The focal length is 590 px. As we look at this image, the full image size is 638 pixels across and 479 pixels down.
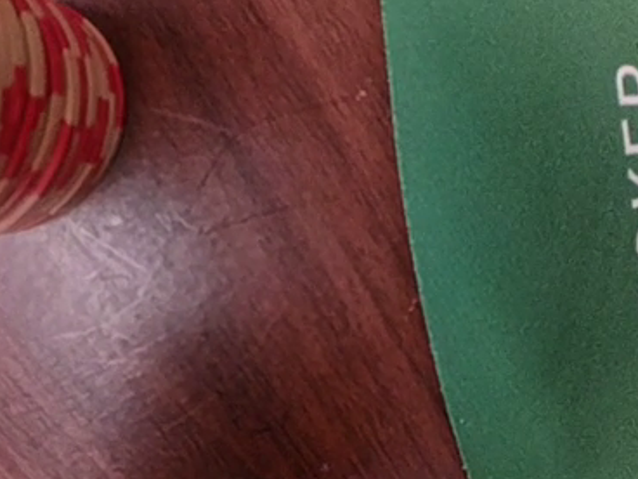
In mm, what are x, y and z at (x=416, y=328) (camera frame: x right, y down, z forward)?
(17, 15, 101)

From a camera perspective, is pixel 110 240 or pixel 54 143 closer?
pixel 54 143

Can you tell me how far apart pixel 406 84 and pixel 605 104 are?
3.7cm

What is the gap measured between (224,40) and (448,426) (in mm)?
79

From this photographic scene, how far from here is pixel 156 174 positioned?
9.5cm

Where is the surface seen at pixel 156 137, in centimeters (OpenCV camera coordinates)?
(-2.6, -1.7, 9.4)

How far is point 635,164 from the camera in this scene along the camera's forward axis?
98 millimetres

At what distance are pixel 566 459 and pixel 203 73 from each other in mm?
99

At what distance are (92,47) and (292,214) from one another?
0.137 ft

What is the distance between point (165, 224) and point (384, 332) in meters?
0.04

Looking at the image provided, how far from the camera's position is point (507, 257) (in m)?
0.10

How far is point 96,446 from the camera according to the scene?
0.330ft

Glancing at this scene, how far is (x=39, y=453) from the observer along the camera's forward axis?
0.328ft

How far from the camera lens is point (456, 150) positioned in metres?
0.10

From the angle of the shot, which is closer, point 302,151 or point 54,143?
point 54,143

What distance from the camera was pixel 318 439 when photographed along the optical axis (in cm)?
10.3

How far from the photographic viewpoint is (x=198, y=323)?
99 millimetres

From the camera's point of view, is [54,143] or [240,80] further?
[240,80]

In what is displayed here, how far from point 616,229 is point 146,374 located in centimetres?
8.9

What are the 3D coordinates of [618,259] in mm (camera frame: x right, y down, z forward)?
(56, 3, 100)

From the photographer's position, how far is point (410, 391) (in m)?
0.10
